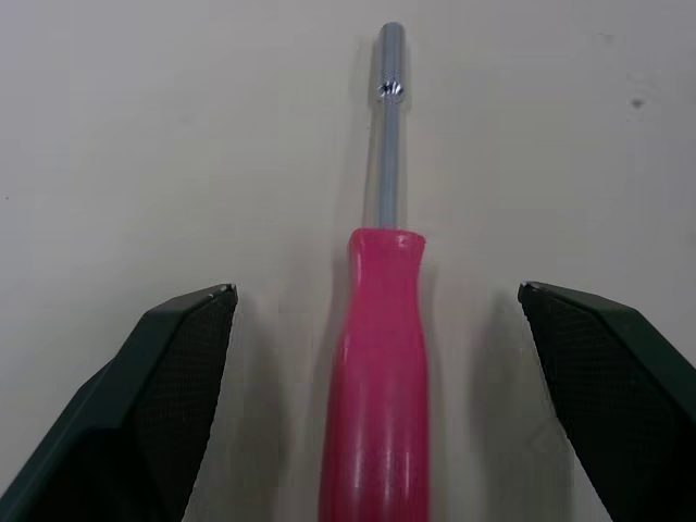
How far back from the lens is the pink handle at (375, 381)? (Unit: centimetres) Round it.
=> About 9 centimetres
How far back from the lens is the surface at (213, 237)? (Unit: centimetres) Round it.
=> About 12 centimetres
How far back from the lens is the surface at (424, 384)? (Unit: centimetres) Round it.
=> About 9 centimetres
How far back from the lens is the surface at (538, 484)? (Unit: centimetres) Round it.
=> About 9 centimetres
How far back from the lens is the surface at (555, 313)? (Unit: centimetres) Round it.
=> About 9 centimetres
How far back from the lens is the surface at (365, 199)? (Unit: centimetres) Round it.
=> About 13 centimetres
